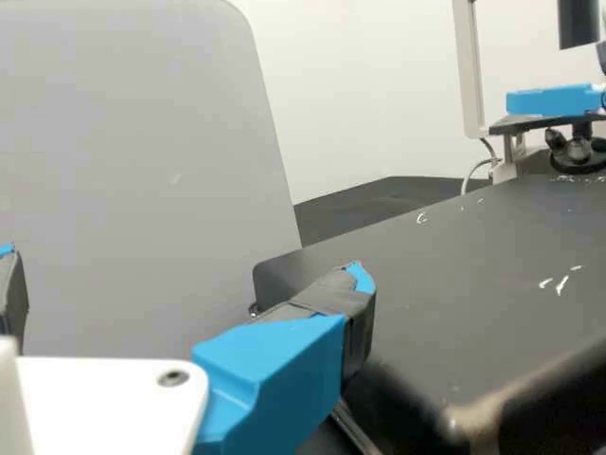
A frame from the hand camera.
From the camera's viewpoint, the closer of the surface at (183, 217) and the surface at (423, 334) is the surface at (423, 334).
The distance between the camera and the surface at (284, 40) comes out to 40.2 inches.
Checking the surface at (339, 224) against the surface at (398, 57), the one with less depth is the surface at (339, 224).
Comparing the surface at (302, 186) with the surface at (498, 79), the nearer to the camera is the surface at (498, 79).
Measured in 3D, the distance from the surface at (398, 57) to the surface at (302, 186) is 15.7 inches.
